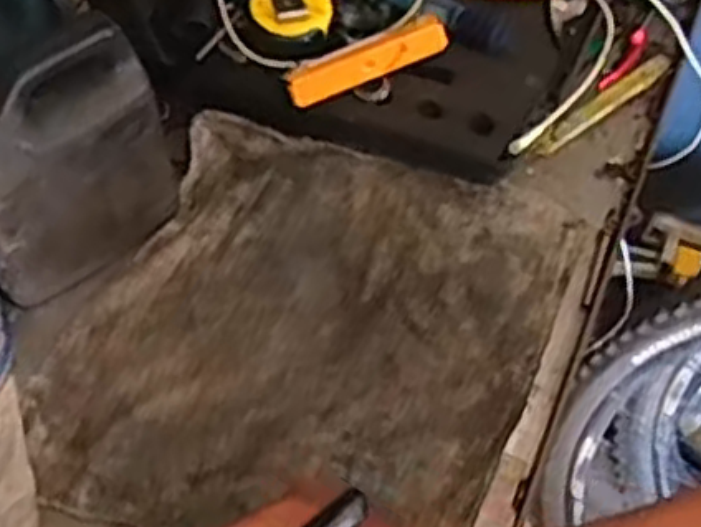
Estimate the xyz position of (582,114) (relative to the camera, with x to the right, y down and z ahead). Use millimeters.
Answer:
(167, -107, 726)

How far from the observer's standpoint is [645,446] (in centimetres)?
123.0

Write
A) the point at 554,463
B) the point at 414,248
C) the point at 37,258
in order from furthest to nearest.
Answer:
the point at 554,463
the point at 414,248
the point at 37,258

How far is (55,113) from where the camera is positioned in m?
0.561

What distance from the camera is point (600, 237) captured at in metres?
0.679

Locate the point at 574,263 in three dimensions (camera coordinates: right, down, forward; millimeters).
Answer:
(147, -1, 668)

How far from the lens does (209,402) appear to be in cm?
63.4

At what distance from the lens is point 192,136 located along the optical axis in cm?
72.0

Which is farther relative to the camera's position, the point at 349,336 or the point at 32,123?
the point at 349,336

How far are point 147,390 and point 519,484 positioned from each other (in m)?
0.235

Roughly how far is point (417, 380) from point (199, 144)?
0.763 feet

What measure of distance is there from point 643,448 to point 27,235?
0.865m

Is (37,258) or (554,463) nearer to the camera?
(37,258)

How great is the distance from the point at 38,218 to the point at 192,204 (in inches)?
5.25

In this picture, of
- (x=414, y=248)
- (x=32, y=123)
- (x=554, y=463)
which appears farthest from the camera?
(x=554, y=463)

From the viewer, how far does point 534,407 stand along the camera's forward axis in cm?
63.2

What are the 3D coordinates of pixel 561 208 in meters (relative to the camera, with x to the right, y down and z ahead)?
(0.143, -0.038, 0.691)

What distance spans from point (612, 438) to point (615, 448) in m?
0.013

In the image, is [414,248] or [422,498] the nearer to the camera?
[422,498]

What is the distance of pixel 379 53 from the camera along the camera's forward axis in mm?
670

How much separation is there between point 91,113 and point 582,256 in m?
0.327

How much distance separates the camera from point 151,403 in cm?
64.1

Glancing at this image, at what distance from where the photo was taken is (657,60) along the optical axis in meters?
0.738
